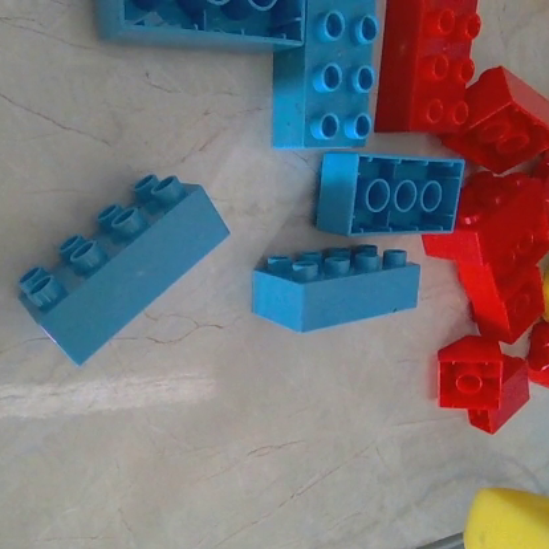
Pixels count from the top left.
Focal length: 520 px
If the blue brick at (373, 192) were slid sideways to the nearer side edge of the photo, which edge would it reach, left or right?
right
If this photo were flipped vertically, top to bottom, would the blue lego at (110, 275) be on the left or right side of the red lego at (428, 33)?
left
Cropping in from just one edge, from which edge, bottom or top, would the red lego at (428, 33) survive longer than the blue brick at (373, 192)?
bottom
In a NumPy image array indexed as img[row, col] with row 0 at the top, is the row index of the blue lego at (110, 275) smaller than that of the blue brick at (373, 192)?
no
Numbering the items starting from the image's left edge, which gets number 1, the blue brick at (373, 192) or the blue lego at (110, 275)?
the blue lego
